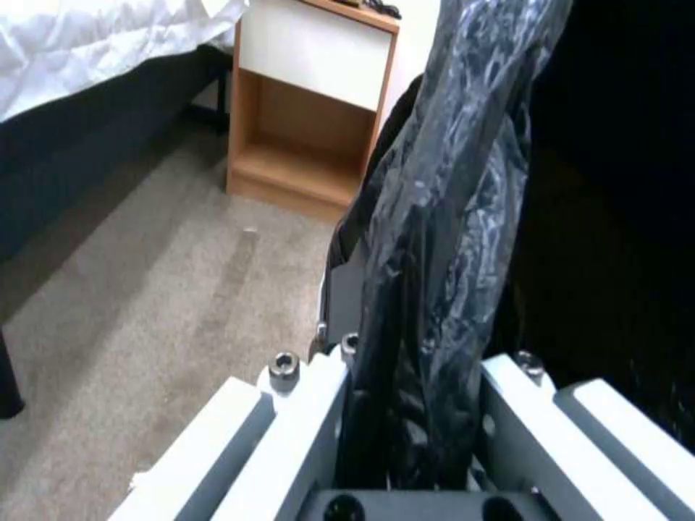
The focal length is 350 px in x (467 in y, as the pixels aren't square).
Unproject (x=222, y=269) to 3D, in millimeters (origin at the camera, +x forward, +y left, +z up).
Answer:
(817, 286, -17)

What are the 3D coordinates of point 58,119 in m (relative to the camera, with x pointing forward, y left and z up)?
(0.452, 0.373, 0.137)

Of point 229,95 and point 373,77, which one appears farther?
point 229,95

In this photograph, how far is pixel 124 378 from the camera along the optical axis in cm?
57.8

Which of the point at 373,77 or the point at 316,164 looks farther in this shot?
the point at 316,164

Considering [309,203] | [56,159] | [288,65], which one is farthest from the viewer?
[309,203]

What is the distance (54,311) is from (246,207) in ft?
1.617

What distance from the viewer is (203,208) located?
96.1 centimetres

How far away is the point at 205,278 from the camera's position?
0.781 m

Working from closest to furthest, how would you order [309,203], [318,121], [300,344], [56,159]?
1. [56,159]
2. [300,344]
3. [309,203]
4. [318,121]

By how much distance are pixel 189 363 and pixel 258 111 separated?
2.538 feet

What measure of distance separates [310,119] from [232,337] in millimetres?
728

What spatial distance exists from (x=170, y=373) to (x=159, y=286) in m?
0.183

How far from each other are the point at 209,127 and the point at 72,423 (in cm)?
98.2

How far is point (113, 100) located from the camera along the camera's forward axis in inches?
22.40

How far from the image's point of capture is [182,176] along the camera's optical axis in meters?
1.034

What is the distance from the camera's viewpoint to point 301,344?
2.385 ft

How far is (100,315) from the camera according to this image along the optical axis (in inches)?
25.34

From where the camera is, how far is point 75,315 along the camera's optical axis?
630mm

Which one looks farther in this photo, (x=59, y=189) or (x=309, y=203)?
(x=309, y=203)

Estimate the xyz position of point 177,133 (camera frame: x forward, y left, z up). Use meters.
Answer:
(1.218, 0.586, 0.328)

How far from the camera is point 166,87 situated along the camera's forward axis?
75.7 cm

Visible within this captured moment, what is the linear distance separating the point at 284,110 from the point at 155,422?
89.6 cm
